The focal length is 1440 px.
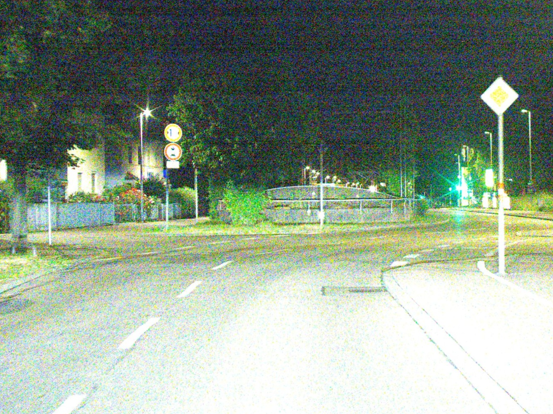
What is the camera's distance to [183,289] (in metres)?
20.0

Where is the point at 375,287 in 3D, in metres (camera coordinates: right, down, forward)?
(1.39, 1.13, 20.17)

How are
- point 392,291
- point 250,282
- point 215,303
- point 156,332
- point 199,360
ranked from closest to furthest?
point 199,360 < point 156,332 < point 215,303 < point 392,291 < point 250,282

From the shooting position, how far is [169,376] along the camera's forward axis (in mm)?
10946

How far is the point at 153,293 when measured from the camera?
1938cm

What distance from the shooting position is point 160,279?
22065 mm

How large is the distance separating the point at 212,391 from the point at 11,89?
14.9m

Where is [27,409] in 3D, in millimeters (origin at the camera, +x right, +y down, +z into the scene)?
(-1628, 1320, 9430)

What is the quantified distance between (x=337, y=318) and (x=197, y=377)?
4.73 metres

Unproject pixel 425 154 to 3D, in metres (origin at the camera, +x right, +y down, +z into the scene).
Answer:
(7.41, -2.62, 71.36)

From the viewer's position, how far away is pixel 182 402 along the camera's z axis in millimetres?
9633

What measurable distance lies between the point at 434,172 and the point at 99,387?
61756 millimetres

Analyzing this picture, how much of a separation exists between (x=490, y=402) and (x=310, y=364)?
2208 mm

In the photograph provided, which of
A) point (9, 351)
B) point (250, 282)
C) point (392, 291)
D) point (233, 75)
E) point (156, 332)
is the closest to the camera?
point (9, 351)

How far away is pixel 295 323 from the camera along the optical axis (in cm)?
1511

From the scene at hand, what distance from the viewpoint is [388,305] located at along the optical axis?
17.3 metres

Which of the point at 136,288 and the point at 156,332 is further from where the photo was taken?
the point at 136,288

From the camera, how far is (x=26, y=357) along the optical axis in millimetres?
12491

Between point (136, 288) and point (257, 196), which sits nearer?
point (136, 288)

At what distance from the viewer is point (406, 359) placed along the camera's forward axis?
12.1m

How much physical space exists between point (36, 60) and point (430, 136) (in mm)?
50670

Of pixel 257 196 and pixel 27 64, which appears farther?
pixel 257 196

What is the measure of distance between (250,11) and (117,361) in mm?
41523
